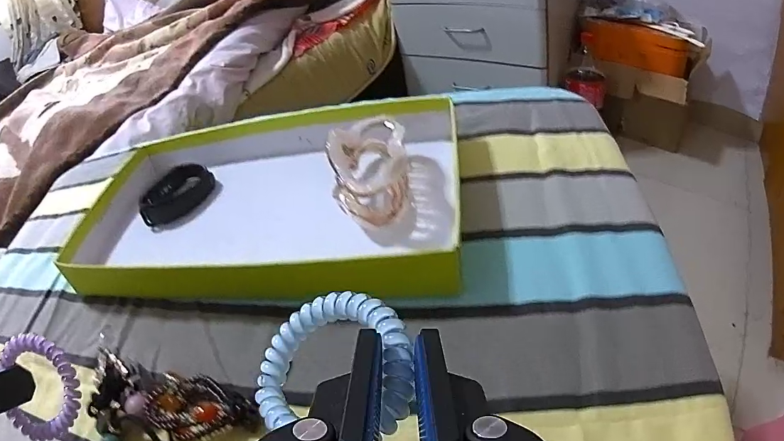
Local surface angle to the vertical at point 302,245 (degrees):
89 deg
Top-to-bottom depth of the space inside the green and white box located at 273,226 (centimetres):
3 centimeters
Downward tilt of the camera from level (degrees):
42 deg
